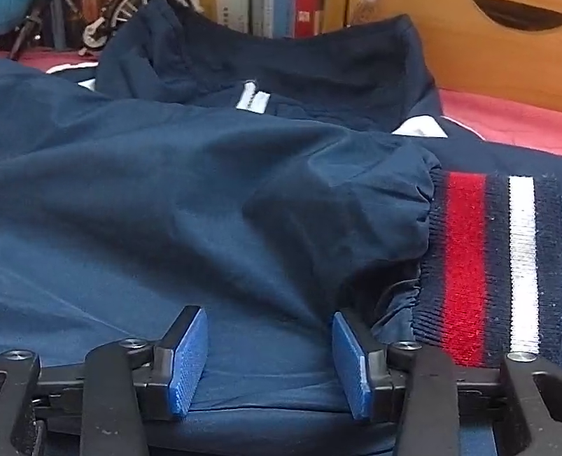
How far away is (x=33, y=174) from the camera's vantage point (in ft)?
0.558

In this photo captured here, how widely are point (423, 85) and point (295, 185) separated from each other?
5.95 inches

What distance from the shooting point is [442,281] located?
0.479 feet

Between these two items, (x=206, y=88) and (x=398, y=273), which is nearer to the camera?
(x=398, y=273)

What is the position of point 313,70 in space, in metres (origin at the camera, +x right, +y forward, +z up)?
(0.020, 0.311, 0.096)

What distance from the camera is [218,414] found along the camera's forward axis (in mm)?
115

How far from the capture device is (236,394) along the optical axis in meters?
0.125

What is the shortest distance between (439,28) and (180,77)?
0.171 meters

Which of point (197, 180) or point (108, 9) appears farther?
point (108, 9)

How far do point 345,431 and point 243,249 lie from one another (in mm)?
63

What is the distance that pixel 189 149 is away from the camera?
0.552 ft

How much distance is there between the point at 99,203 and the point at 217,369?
6.8 centimetres

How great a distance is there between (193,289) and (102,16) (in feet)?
0.990

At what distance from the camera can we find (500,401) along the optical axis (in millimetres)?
88

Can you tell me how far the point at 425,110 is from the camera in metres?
0.257

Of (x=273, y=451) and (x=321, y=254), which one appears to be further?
(x=321, y=254)

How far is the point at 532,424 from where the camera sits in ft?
0.227

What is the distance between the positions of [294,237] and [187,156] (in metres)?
0.044

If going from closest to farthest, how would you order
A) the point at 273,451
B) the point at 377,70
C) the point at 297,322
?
1. the point at 273,451
2. the point at 297,322
3. the point at 377,70

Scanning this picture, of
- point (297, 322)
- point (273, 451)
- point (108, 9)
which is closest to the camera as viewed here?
point (273, 451)

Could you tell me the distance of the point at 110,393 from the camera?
82 mm

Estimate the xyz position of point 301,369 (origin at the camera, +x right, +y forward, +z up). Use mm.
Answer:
(6, 135, -37)

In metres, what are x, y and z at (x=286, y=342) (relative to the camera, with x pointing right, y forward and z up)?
(0.002, 0.142, -0.031)
